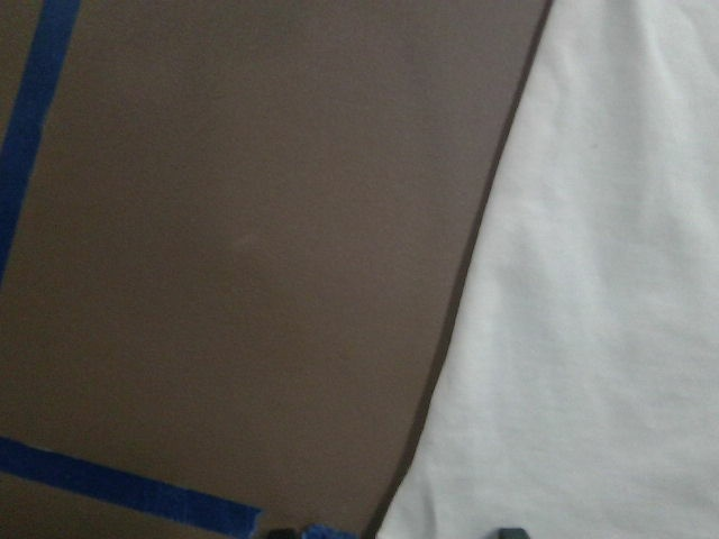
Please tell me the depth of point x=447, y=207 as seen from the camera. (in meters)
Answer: approx. 0.150m
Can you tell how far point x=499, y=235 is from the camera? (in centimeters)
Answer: approx. 15.2cm
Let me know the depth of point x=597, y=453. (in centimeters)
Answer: approx. 15.2cm
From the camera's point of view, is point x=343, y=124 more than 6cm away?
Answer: yep
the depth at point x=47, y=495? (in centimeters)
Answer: approx. 15.0cm
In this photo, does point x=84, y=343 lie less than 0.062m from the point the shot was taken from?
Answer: nope
